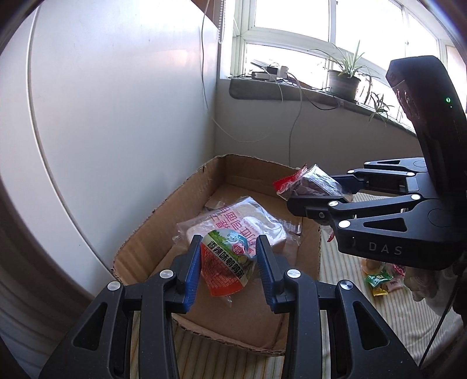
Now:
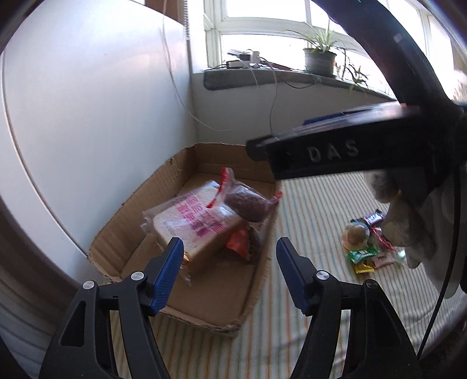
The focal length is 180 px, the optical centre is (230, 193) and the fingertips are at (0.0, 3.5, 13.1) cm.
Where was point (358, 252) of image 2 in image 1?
[375, 277]
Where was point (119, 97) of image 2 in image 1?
[155, 91]
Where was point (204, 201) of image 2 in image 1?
[242, 217]
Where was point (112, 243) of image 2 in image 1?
[138, 254]
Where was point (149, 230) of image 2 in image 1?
[181, 244]
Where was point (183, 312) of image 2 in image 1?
[217, 333]
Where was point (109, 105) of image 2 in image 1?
[145, 98]
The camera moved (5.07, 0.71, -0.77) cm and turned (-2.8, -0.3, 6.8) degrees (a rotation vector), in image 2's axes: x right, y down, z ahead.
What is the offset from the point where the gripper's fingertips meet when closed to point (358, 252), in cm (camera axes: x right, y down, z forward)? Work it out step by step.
In image 1: (375, 277)
Lens distortion: too large to triangulate
Depth by eye ≈ 17.7 cm
Right of the camera ≈ 16.3 cm
Down from the camera ≈ 7.5 cm
From the fingertips = (right, down, depth) − fingertips = (16.3, 7.5, 17.7) − (0.0, 3.5, 13.1) = (16.3, 4.0, 4.6) cm
Between the fingers? no
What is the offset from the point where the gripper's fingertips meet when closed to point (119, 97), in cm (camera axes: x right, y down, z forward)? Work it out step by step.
In image 1: (155, 91)
Lens distortion: too large to triangulate
Depth by eye ≈ 21.4 cm
Right of the camera ≈ -17.5 cm
Down from the camera ≈ -15.2 cm
From the fingertips = (right, down, depth) − fingertips = (-17.5, -15.2, 21.4) − (0.0, 3.5, 13.1) = (-17.5, -18.7, 8.3) cm
Between the fingers? no
